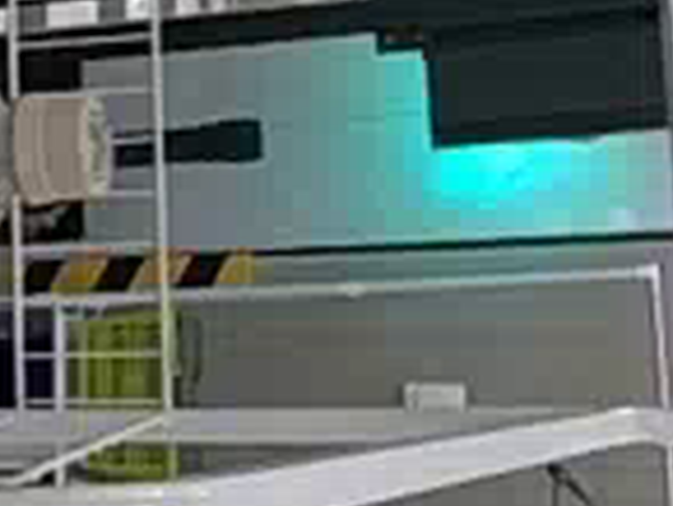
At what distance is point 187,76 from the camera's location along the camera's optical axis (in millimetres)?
2246

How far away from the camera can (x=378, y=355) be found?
6.807ft

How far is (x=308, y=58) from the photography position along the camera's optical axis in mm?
2217

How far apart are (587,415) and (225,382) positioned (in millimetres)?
1705

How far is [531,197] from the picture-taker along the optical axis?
6.945 feet

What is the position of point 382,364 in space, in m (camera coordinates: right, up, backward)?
(0.085, -0.224, -2.070)

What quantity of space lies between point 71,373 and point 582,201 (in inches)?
42.03

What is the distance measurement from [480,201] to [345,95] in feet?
1.195

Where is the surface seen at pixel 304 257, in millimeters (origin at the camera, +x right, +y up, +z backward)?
(-76, -10, -2143)

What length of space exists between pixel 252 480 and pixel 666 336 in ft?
6.265

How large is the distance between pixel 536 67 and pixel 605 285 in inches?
28.01

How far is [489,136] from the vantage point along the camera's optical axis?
1.519 meters

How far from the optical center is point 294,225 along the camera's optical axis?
2147 millimetres

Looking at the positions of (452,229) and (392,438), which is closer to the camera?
(392,438)

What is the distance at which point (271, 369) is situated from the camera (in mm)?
2091

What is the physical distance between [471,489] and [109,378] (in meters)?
0.741

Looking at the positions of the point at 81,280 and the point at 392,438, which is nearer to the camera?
the point at 392,438

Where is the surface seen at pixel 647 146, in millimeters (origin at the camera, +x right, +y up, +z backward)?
(609, 214, -2111)

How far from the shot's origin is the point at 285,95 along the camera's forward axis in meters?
2.202

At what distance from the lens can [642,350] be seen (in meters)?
2.022
